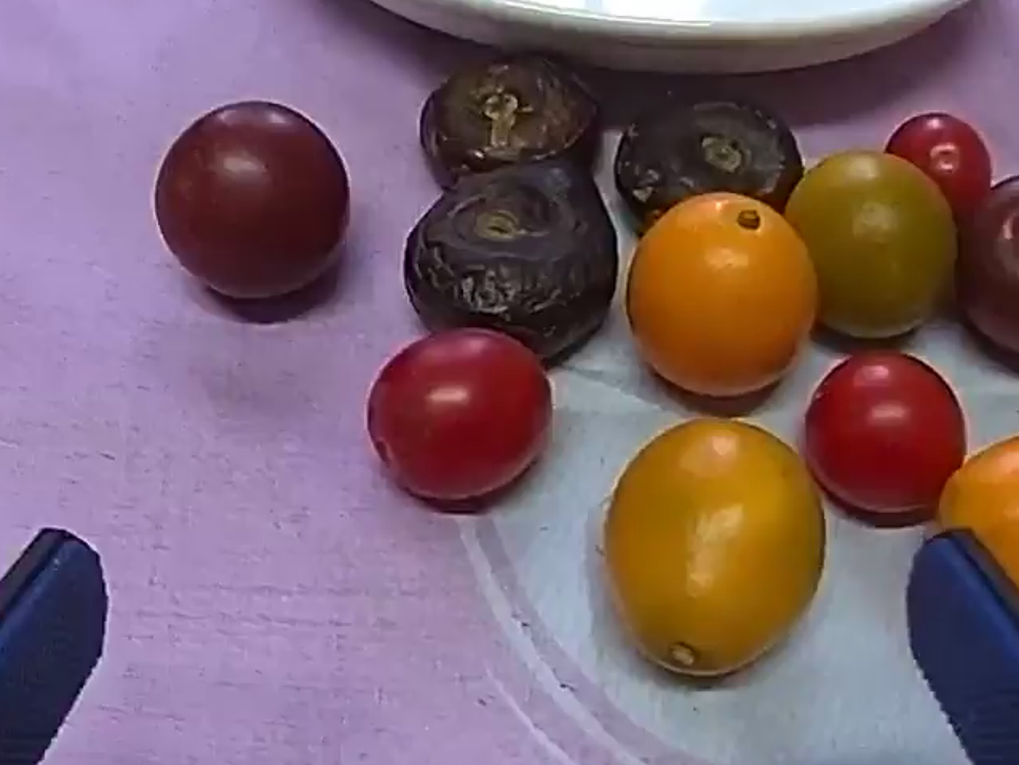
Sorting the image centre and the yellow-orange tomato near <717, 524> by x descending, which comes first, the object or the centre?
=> the object
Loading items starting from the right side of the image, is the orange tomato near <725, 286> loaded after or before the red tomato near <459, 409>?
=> before
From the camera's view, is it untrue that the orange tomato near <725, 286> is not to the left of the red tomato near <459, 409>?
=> no
